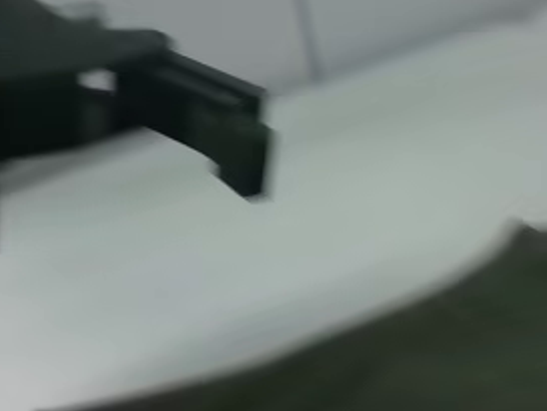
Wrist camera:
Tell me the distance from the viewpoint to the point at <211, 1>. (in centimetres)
It's 89.5 cm away.
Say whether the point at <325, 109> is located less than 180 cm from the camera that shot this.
yes
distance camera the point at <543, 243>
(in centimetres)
Looks like 58.9 cm.
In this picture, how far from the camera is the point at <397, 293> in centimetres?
Looks like 59.9 cm.
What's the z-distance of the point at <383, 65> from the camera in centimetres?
93.3 cm, roughly.
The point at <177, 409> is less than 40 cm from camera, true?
no
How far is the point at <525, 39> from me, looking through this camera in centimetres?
Close to 91.2 cm.
